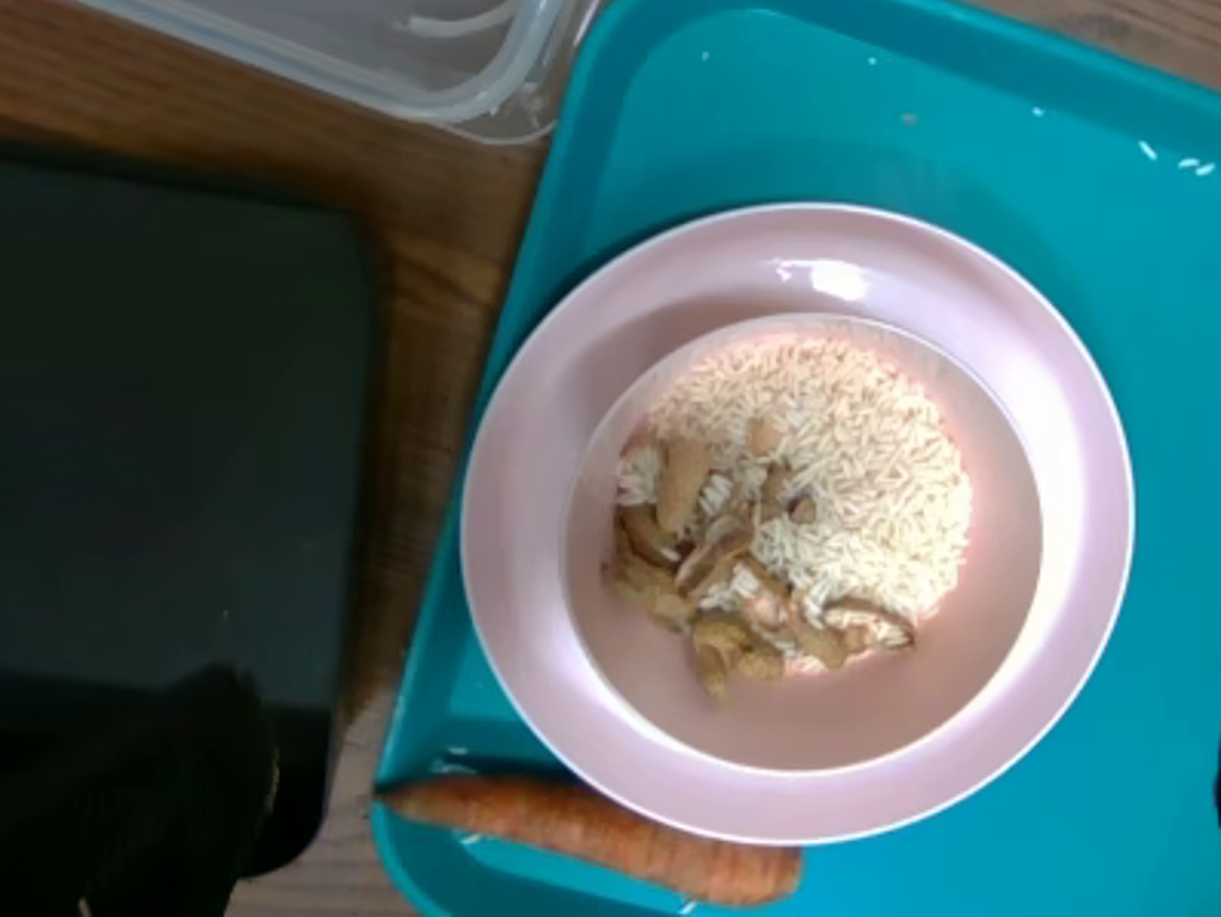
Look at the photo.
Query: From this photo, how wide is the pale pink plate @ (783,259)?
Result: 186 mm
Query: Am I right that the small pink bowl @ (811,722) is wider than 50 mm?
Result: yes
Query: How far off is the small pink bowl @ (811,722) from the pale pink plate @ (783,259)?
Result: 126 mm
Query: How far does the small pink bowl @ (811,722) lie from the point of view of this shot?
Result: 272 mm
